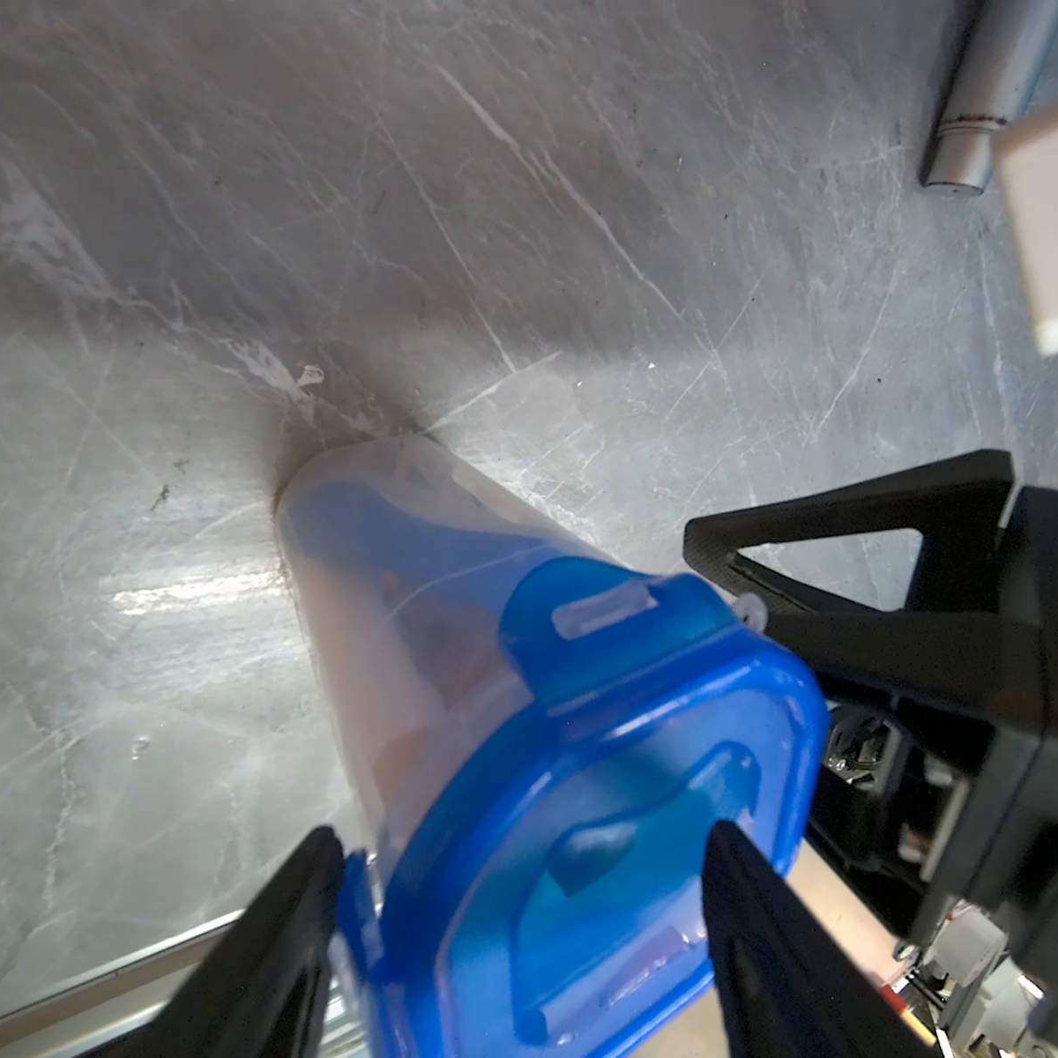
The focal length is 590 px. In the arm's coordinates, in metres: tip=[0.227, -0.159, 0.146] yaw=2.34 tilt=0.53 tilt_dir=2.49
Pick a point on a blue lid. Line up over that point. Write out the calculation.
Blue lid: pixel (532, 945)
Going straight down, the gripper lands at: (528, 855)
Gap right in the picture ≈ -0.005 m
Gap up in the picture ≈ -0.005 m
Picture right, in the arm's axes = (cos(yaw), sin(yaw)) = (cos(2.34), sin(2.34)) = (-0.696, 0.718)
Picture up, in the arm's axes = (-sin(yaw), cos(yaw)) = (-0.718, -0.696)
Move = gap right × picture right + gap up × picture up = -0.005 × (-0.696, 0.718) + (-0.005) × (-0.718, -0.696) = (0.007, 0.000) m
Target = tip + move = (0.227, -0.159) + (0.007, 0.000) = (0.234, -0.159) m
Length of the move = √(0.007² + 0.000²) = 0.007 m
Already lined up (within 0.02 m)? 0.007 < 0.02, so yes
